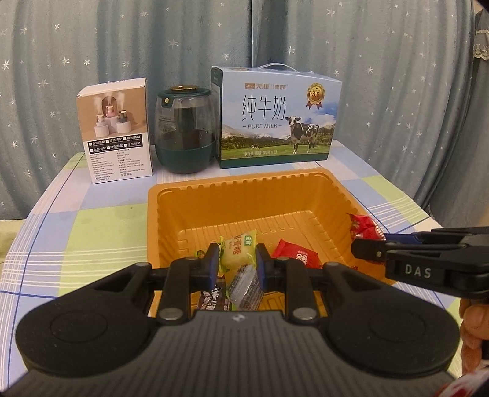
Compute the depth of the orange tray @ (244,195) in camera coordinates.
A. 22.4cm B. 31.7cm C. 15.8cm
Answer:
B.
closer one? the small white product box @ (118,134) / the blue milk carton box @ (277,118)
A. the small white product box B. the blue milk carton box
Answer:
A.
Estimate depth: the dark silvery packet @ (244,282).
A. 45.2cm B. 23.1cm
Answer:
B.
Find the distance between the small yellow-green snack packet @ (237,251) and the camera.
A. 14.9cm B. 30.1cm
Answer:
A.
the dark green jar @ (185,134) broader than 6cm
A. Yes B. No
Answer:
A.
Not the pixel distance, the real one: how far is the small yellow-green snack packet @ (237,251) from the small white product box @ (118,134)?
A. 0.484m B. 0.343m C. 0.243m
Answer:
B.
